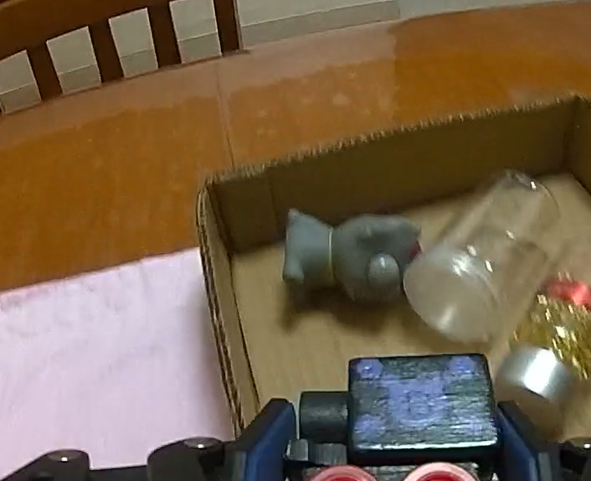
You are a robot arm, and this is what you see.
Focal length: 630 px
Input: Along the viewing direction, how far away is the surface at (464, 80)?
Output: 512 mm
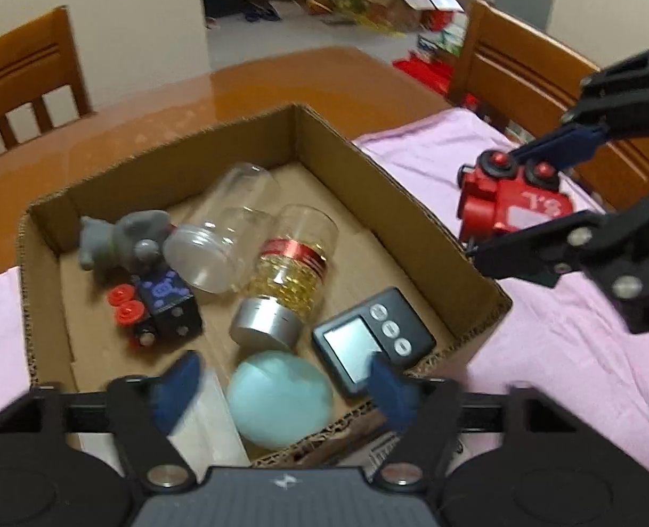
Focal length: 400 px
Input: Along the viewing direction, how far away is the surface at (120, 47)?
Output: 1539 mm
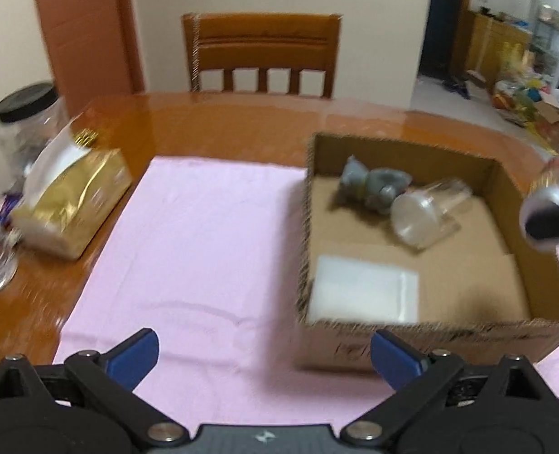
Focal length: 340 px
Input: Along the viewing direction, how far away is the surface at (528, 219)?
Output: 184 mm
